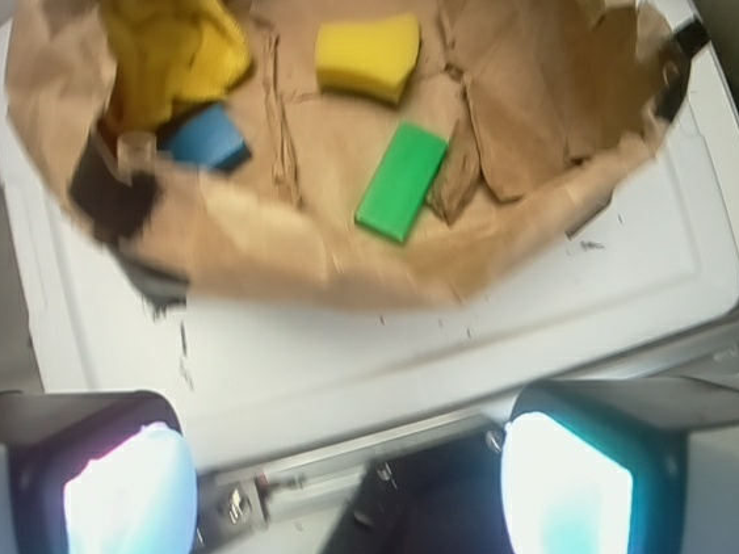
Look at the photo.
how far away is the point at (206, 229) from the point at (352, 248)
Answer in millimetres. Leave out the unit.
45

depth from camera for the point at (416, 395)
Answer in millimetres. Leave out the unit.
242

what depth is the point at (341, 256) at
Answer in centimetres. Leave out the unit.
12

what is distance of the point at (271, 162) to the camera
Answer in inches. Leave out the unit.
9

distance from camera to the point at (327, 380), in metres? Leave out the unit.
0.24

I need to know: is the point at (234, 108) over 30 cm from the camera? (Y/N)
N

